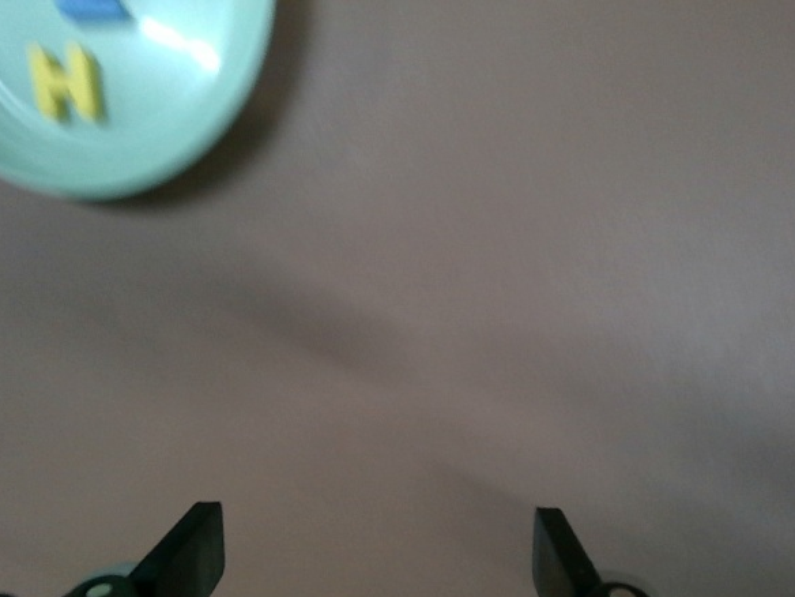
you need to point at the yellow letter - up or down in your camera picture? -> up
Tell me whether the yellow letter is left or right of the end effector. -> left
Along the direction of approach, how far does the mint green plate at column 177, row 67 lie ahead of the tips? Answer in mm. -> 110
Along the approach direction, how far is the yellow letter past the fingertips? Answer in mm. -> 112
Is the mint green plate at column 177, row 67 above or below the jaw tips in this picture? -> above
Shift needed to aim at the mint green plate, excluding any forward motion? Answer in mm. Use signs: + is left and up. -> 106, 184
